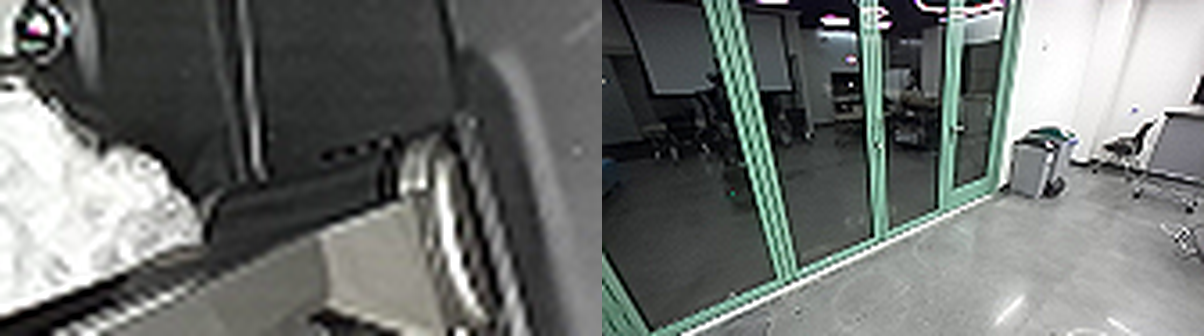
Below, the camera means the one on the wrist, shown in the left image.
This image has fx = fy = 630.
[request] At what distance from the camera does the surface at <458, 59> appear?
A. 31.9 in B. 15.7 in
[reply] B. 15.7 in
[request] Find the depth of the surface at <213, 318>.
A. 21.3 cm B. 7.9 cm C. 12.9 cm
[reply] A. 21.3 cm
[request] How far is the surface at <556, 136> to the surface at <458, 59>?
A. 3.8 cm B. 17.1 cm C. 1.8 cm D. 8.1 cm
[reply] D. 8.1 cm
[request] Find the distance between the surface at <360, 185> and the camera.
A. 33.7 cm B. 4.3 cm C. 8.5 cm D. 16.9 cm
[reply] A. 33.7 cm
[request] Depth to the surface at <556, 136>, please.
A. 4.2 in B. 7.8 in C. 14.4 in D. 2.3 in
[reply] C. 14.4 in
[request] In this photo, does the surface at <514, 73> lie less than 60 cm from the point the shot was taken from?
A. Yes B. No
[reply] A. Yes
